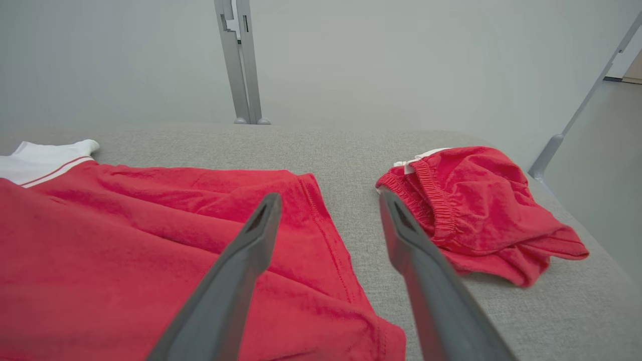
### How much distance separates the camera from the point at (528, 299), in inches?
8.3

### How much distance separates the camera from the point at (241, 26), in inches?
23.1

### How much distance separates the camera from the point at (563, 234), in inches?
8.3

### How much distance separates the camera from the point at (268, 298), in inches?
7.4

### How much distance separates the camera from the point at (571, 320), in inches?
7.8

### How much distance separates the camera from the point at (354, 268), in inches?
8.8

